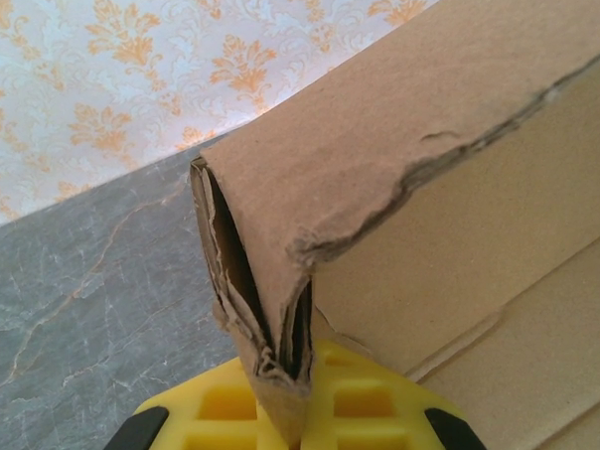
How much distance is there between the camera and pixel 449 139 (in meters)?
0.061

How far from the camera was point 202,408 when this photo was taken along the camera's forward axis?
0.213 feet

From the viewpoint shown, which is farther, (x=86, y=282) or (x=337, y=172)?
(x=86, y=282)

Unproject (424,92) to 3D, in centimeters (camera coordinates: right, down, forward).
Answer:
(2.3, -2.5, 7.4)

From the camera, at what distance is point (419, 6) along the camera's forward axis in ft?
1.058

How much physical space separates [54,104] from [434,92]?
0.348 m

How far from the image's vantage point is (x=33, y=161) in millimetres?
356

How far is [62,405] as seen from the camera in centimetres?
24.0

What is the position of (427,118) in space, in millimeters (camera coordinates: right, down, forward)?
(22, -18, 67)

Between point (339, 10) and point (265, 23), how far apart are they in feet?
0.198

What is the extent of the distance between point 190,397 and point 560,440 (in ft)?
0.541

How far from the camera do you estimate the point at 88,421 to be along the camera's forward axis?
0.228 m

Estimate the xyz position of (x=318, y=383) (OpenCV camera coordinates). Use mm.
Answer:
(3, 29, 71)

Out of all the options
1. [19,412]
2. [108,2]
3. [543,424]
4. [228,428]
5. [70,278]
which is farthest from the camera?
[70,278]

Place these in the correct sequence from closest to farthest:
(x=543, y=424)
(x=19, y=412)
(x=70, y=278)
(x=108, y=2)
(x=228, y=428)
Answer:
(x=228, y=428) → (x=543, y=424) → (x=19, y=412) → (x=108, y=2) → (x=70, y=278)

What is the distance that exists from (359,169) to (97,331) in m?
0.262

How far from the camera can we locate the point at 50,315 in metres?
0.286

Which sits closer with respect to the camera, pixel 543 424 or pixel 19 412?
pixel 543 424

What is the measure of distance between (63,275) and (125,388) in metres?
0.126

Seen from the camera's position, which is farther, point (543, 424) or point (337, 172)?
point (543, 424)

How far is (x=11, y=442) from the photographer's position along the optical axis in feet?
0.774

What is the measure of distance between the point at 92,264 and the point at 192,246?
0.292 feet

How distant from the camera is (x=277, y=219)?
63 millimetres
